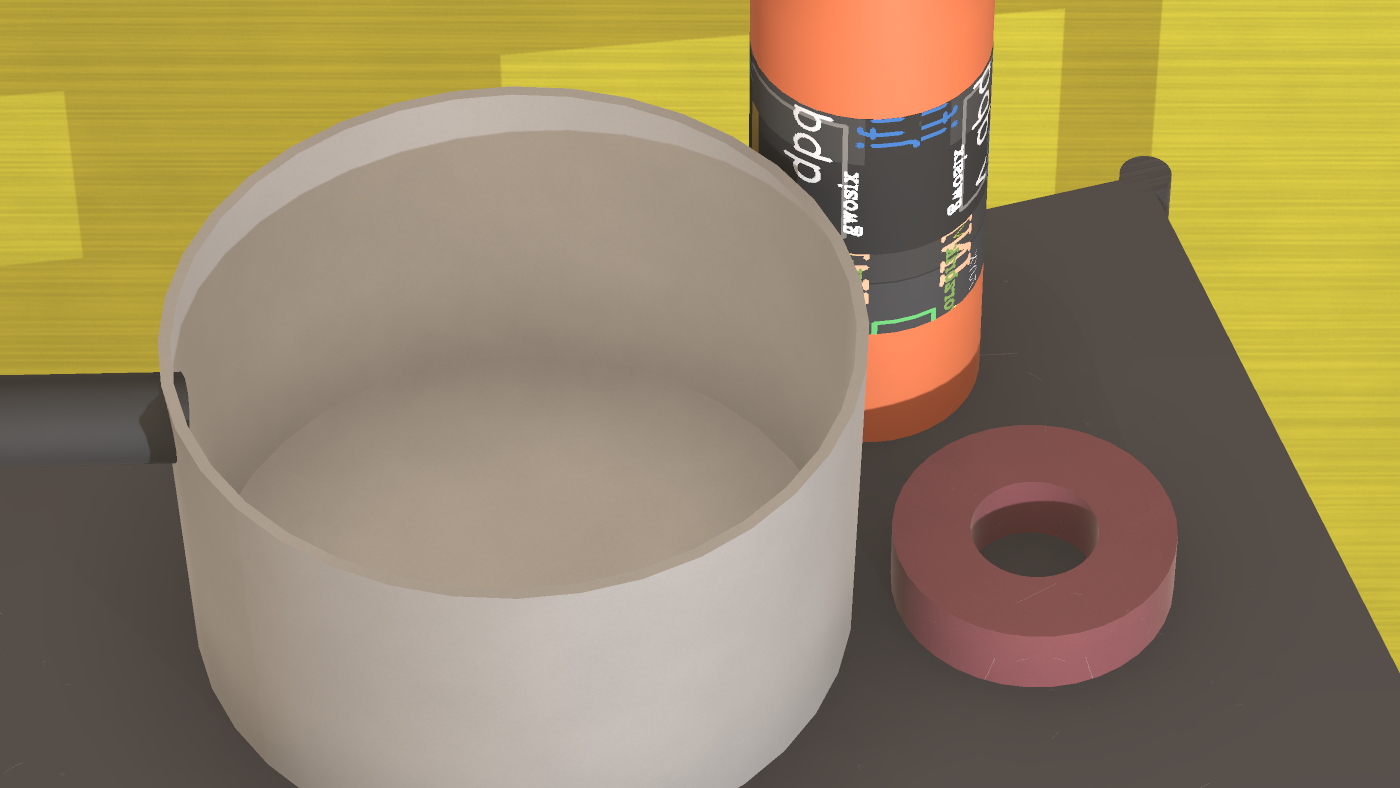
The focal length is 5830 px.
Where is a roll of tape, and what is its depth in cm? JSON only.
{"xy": [1027, 611], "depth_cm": 143.1}
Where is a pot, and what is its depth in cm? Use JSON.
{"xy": [503, 437], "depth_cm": 149.3}
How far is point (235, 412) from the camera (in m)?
1.462
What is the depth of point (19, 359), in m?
2.002
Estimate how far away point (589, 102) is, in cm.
144.7
